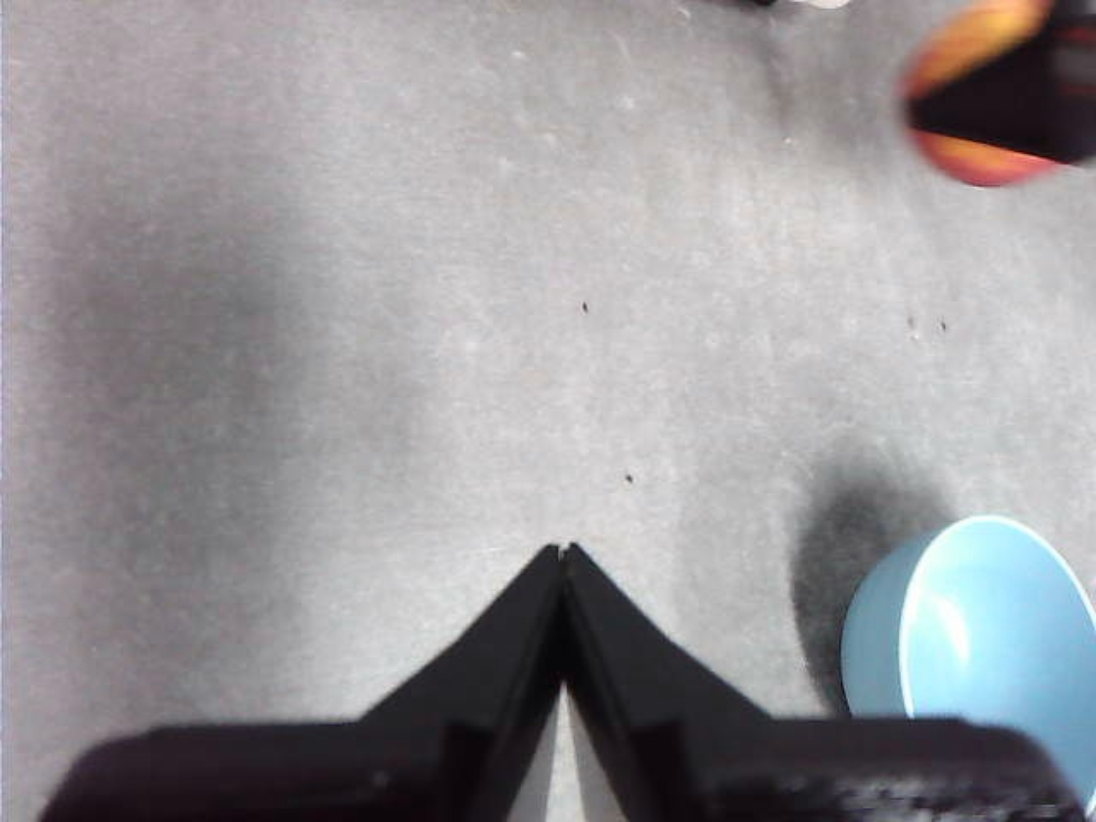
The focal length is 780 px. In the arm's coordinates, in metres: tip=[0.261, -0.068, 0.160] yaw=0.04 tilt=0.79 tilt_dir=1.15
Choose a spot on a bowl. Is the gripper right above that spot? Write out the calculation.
Bowl: pixel (971, 632)
Going straight down, the gripper lands at: (372, 640)
Offset right in the image ≈ 0.268 m
Offset up in the image ≈ 0.007 m
Image right, in the arm's axes = (cos(yaw), sin(yaw)) = (cos(0.04), sin(0.04)) = (0.999, 0.040)
Image up, in the arm's axes = (-sin(yaw), cos(yaw)) = (-0.040, 0.999)
Move = offset right × image right + offset up × image up = 0.268 × (0.999, 0.040) + 0.007 × (-0.040, 0.999) = (0.267, 0.018) m
Target = tip + move = (0.261, -0.068) + (0.267, 0.018) = (0.528, -0.050) m
Length of the move = √(0.267² + 0.018²) = 0.268 m
Lined up (within 0.02 m)? 0.268 ≥ 0.02, so no
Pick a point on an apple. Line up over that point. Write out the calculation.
Apple: pixel (982, 158)
Going straight down, the gripper lands at: (372, 640)
Offset right in the image ≈ 0.196 m
Offset up in the image ≈ 0.175 m
Image right, in the arm's axes = (cos(yaw), sin(yaw)) = (cos(0.04), sin(0.04)) = (0.999, 0.040)
Image up, in the arm's axes = (-sin(yaw), cos(yaw)) = (-0.040, 0.999)
Move = offset right × image right + offset up × image up = 0.196 × (0.999, 0.040) + 0.175 × (-0.040, 0.999) = (0.189, 0.183) m
Target = tip + move = (0.261, -0.068) + (0.189, 0.183) = (0.450, 0.115) m
Length of the move = √(0.189² + 0.183²) = 0.263 m
Already lined up (within 0.02 m)? 0.263 ≥ 0.02, so no
